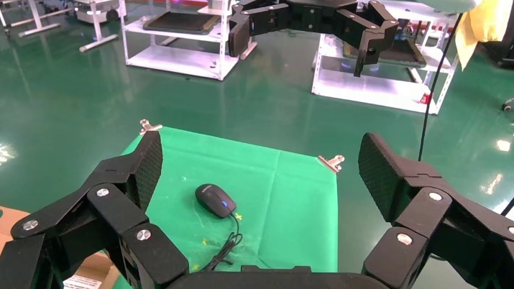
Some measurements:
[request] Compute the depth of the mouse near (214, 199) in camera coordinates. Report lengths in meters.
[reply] 0.708 m
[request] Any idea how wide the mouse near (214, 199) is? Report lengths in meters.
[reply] 0.056 m
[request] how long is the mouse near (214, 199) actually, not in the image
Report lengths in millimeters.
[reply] 98 mm
